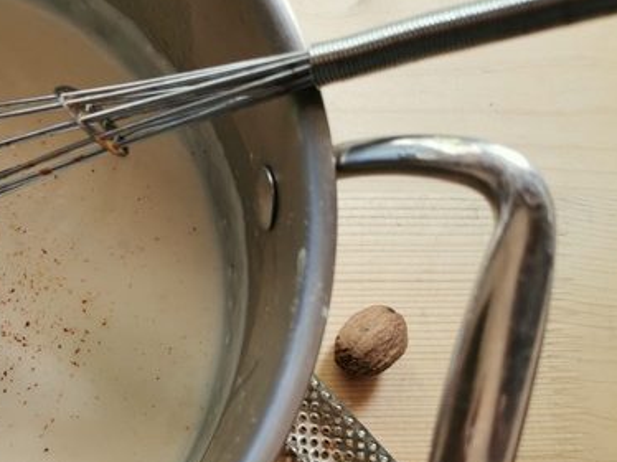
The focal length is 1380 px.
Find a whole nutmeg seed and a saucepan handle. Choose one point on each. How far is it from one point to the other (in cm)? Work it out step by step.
Whole nutmeg seed: at (372, 342), depth ≈ 40.3 cm
Saucepan handle: at (459, 419), depth ≈ 30.6 cm
Difference in the image plane ≈ 1.7 cm
Depth difference = 40.3 − 30.6 = 9.7 cm
Straight-line distance = √(difference in the image plane² + depth difference²) = √(1.7² + 9.7²) = 9.8 cm
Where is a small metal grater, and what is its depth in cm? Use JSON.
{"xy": [347, 457], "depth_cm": 40.8}
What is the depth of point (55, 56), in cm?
46.7
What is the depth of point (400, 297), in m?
0.429
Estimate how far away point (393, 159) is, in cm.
33.0
